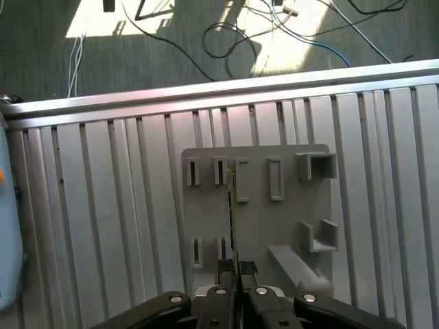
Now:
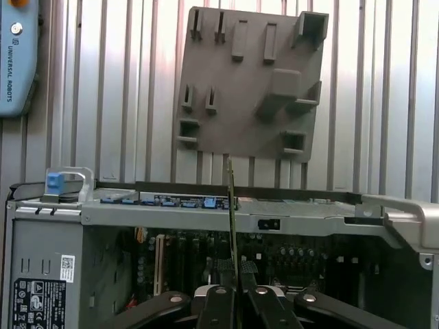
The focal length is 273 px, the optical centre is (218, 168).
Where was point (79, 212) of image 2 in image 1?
out of view
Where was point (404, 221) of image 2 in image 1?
out of view
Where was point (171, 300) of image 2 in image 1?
on the gripper
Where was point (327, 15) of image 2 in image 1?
[335, 155]
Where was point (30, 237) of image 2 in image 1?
out of view
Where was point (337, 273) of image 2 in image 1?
out of view
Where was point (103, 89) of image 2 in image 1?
[101, 251]
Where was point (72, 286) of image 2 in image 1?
out of view
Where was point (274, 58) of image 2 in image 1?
[282, 198]
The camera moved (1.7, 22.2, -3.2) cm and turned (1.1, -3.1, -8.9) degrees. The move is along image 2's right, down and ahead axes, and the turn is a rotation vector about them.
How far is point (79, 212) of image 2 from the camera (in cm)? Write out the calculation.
Match in image 1: out of view, so can't triangulate
Depth by eye ~ 25.1 cm
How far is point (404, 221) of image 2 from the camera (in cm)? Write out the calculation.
Match in image 1: out of view, so can't triangulate
Depth by eye ~ 24.6 cm
